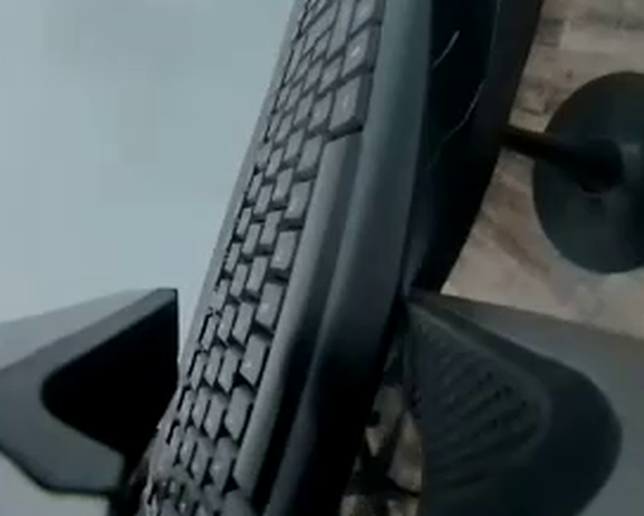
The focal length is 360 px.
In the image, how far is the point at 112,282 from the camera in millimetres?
1084

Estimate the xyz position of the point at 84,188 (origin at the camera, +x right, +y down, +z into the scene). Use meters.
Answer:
(-0.671, -0.156, 0.881)

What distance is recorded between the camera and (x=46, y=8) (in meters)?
0.577

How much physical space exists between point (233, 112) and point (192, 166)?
0.624ft

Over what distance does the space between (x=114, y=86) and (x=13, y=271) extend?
0.772 m

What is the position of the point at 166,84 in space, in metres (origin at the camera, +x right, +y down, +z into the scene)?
(-0.390, -0.414, 0.762)

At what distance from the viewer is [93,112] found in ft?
2.508

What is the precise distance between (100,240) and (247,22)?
2.542ft

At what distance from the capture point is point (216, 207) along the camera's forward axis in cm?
98.7

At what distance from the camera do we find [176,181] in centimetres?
92.1

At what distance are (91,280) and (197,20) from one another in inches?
34.86

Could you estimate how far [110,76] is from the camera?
721mm

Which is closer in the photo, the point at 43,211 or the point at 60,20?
the point at 60,20

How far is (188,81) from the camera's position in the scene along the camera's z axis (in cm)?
76.9

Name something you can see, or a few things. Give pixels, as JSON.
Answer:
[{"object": "keyboard", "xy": [311, 145]}]

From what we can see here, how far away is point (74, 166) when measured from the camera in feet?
2.756
